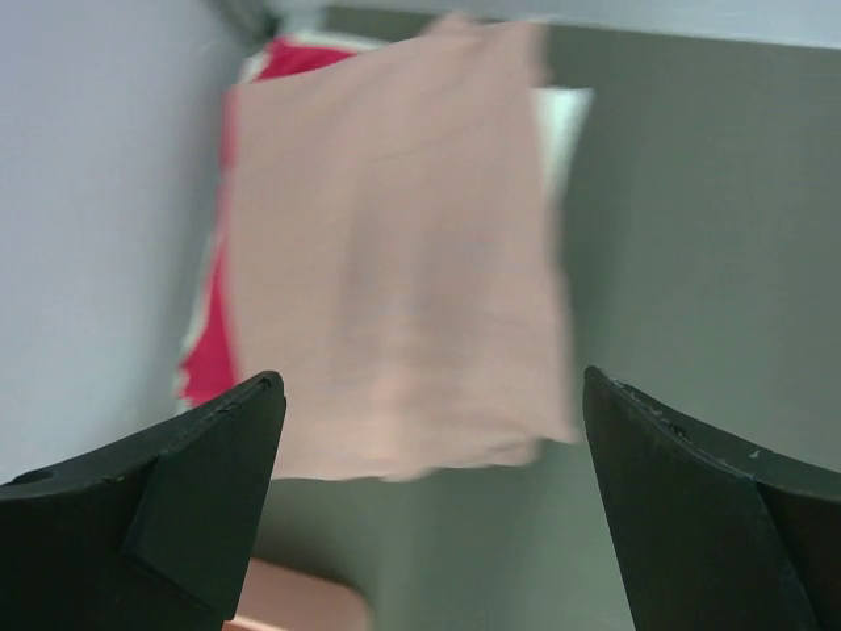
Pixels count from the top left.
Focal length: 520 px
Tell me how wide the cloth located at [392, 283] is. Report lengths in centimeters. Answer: About 18.9 cm
